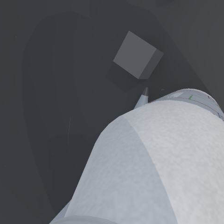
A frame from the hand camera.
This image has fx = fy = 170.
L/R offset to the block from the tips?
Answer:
Right by 0.9 centimeters
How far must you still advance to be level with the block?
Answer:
~4.8 centimeters
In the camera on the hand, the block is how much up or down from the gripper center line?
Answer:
Up by 7.8 centimeters
